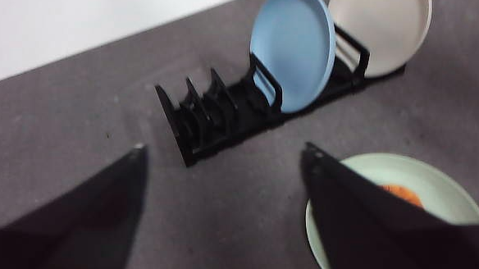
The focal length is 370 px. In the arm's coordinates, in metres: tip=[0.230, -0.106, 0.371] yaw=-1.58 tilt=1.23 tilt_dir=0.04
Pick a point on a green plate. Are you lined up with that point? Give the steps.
Green plate: at (445, 199)
Spot straight below the gripper: below the picture
Offset right in the picture ~ 0.225 m
Offset up in the picture ~ 0.175 m
Picture right, in the arm's axes = (cos(yaw), sin(yaw)) = (cos(-1.58), sin(-1.58)) = (-0.009, -1.000)
Picture up, in the arm's axes = (-sin(yaw), cos(yaw)) = (1.000, -0.009)
Move = offset right * picture right + offset up * picture up = 0.225 * (-0.009, -1.000) + 0.175 * (1.000, -0.009) = (0.173, -0.227) m
Target = tip + move = (0.230, -0.106) + (0.173, -0.227) = (0.403, -0.333) m
Length of the move = sqrt(0.173**2 + (-0.227)**2) = 0.285 m
Lined up (within 0.02 m)? 0.285 >= 0.02, so no
